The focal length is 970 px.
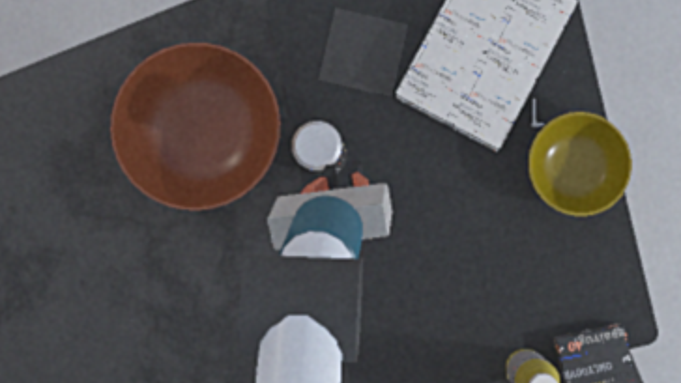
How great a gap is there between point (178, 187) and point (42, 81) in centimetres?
21.9

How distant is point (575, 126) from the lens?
115.7 cm

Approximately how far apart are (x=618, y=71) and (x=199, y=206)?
3.905 feet

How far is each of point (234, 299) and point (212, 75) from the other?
272mm

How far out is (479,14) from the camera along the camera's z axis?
115.9cm

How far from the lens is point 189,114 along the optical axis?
120.6cm

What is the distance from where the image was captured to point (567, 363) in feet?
3.738

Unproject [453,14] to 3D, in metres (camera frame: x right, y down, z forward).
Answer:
(0.136, -0.214, 1.161)

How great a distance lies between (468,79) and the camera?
1.156m

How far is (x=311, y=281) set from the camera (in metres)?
0.666

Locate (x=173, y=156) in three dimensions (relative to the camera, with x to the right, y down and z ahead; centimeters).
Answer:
(-20.1, -4.3, 120.2)

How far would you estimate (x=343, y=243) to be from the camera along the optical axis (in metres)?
0.751

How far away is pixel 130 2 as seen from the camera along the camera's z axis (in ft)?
6.856
